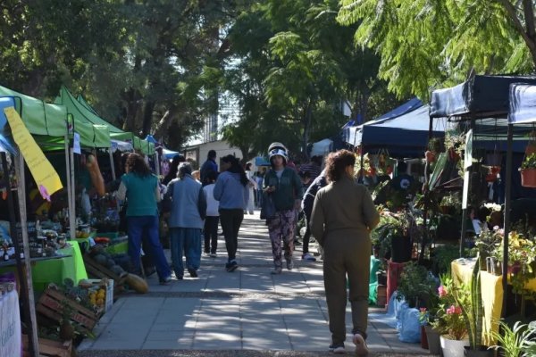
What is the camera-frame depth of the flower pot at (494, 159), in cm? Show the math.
Opposite edges: (485, 158), (502, 158)
Actual size across the line of sight ~ 21.3 cm
Size in the image = 502 - 485 = 17 px
Focal length ~ 900 px
Depth = focal length * actual size / size in the image = 900 * 21.3 / 17 = 1127.6 cm
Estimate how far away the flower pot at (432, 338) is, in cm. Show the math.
Opposite edges: (430, 325), (435, 355)
Actual size across the line of sight ~ 26.4 cm
Size in the image = sqrt((435 - 430)**2 + (355 - 325)**2) = 30 px
Depth = focal length * actual size / size in the image = 900 * 26.4 / 30 = 792.0 cm
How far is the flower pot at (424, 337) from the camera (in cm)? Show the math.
Opposite edges: (421, 325), (425, 349)
Actual size across the line of sight ~ 22.0 cm
Size in the image = sqrt((425 - 421)**2 + (349 - 325)**2) = 24 px
Depth = focal length * actual size / size in the image = 900 * 22.0 / 24 = 825.0 cm
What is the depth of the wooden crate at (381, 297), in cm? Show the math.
Opposite edges: (382, 284), (381, 307)
Actual size across the line of sight ~ 26.4 cm
Size in the image = sqrt((382 - 381)**2 + (307 - 284)**2) = 23 px
Depth = focal length * actual size / size in the image = 900 * 26.4 / 23 = 1033.0 cm
